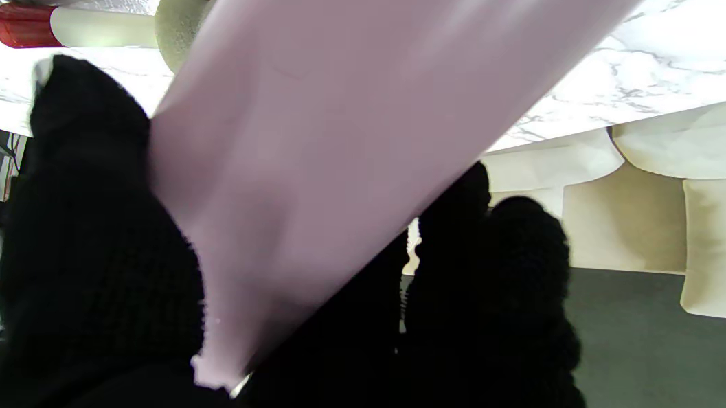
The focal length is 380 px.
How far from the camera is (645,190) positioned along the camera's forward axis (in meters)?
0.471

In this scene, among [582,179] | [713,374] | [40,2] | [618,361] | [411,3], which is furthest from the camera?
[582,179]

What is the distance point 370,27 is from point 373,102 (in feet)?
0.051

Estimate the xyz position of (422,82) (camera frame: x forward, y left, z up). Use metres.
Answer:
(0.088, -0.013, 0.027)

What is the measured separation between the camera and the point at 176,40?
236 mm

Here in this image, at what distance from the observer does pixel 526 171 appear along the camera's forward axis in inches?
22.07

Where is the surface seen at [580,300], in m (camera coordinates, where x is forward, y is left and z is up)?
(0.482, -0.271, -0.121)

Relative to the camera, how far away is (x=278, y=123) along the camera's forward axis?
89 mm

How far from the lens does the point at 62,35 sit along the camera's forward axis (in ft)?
0.895

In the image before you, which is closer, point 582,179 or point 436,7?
point 436,7

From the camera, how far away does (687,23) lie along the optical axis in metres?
0.241

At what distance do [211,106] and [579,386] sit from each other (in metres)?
0.531

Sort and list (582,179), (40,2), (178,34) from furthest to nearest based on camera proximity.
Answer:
(582,179) > (40,2) > (178,34)

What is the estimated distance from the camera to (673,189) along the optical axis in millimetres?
454

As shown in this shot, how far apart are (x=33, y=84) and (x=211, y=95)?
0.549 meters

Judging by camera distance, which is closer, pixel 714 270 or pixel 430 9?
pixel 430 9

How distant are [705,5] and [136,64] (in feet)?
1.468

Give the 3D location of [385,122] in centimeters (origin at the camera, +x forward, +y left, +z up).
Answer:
(9.1, -0.5, 1.9)

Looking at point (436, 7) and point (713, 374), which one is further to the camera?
point (713, 374)

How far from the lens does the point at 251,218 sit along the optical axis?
95 mm

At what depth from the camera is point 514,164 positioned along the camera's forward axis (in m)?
0.573

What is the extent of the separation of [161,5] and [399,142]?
0.229 metres

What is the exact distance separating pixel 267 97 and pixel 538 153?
53.9cm
